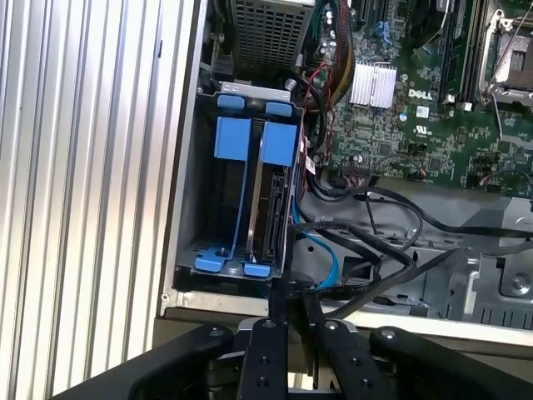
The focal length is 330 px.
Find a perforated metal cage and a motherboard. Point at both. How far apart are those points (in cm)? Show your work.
Perforated metal cage: at (271, 27), depth ≈ 23.1 cm
Motherboard: at (465, 133), depth ≈ 35.3 cm
Offset across the image ≈ 21.7 cm
Depth offset = 35.3 − 23.1 = 12.2 cm
Distance = √(offset across the image² + depth offset²) = √(21.7² + 12.2²) = 24.9 cm
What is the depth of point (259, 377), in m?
0.080
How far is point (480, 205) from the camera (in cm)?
36.8
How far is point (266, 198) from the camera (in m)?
0.215
